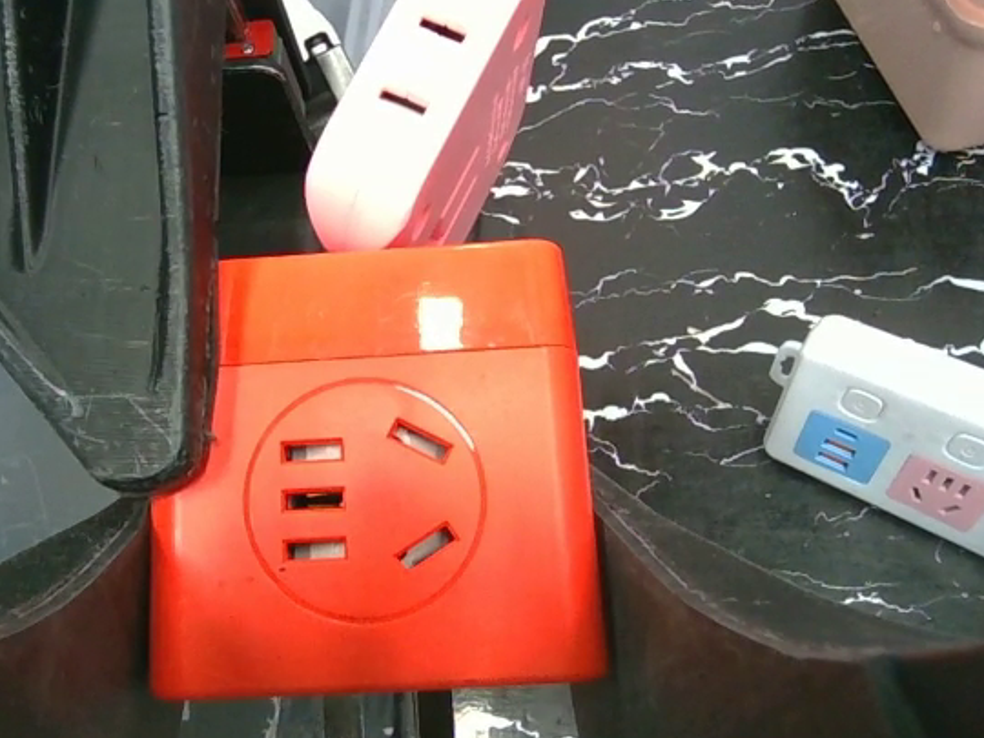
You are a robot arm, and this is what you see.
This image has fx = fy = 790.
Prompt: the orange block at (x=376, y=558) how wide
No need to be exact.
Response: 0.05 m

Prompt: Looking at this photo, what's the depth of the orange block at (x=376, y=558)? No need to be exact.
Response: 0.10 m

